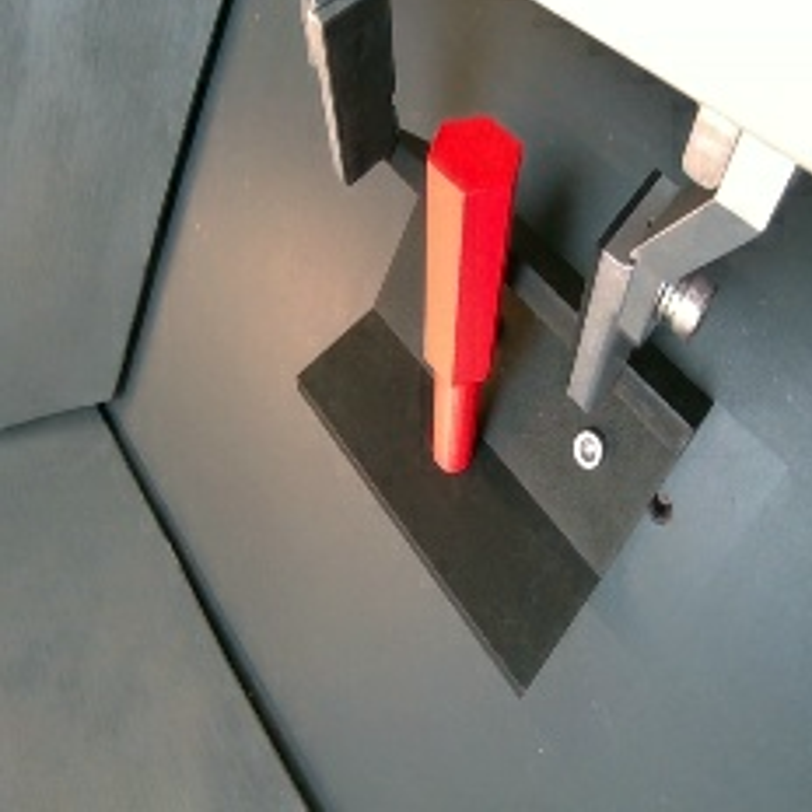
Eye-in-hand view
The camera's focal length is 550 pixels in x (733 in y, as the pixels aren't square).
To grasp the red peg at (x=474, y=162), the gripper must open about 0.7 inches.
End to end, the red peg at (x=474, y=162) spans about 3.6 inches.
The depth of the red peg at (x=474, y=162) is 4.8 inches.
